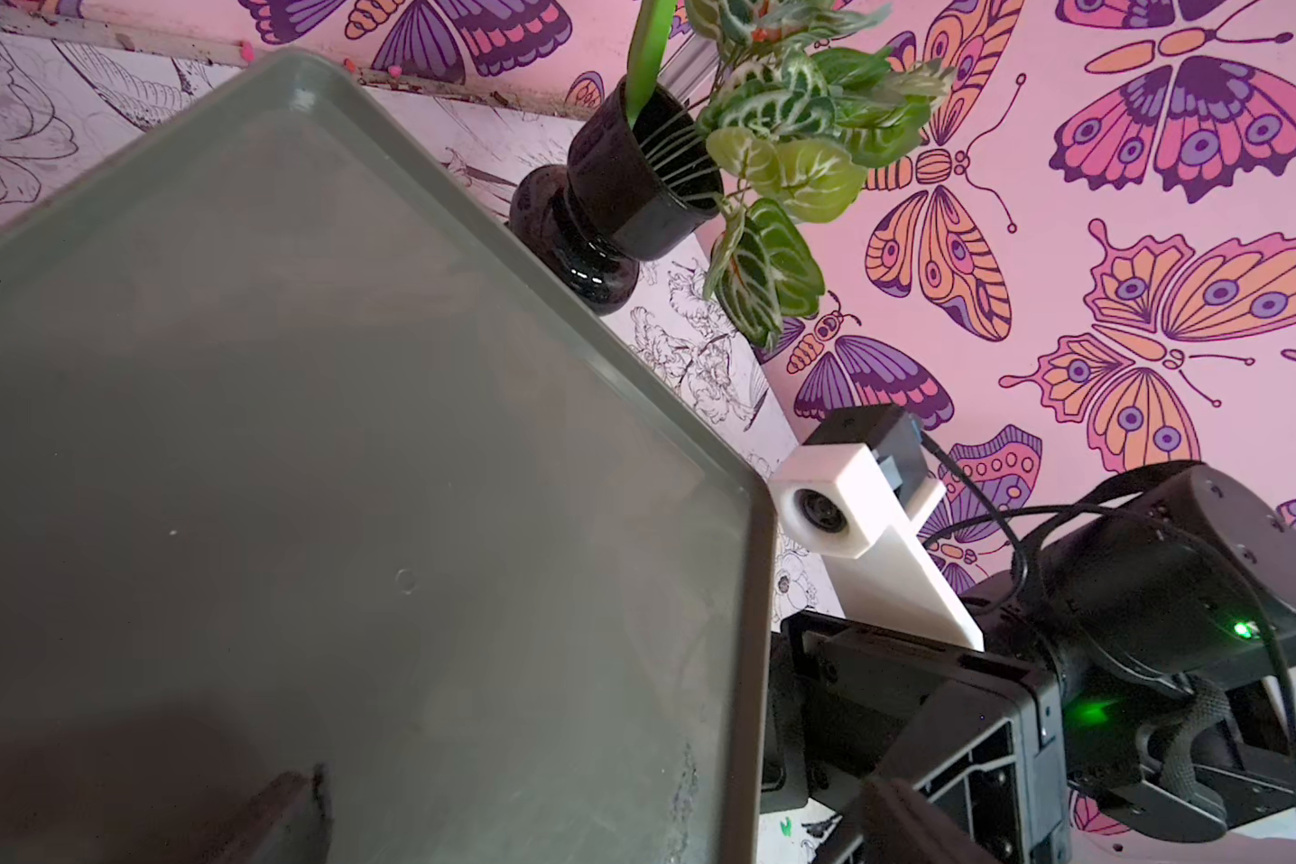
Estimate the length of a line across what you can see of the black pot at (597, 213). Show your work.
Actual size ≈ 8.3 cm
Opposite edges: (571, 143), (673, 246)
Size in the image = sqrt((673 - 571)^2 + (246 - 143)^2) = 145 px
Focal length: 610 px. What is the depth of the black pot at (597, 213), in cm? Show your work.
Distance from the camera = focal length * actual size / size in the image = 610 * 8.3 / 145 = 34.9 cm
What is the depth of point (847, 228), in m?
0.69
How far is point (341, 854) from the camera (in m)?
0.10
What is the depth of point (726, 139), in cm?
25.0
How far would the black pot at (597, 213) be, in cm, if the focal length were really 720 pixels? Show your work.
Distance from the camera = focal length * actual size / size in the image = 720 * 8.3 / 145 = 41.2 cm
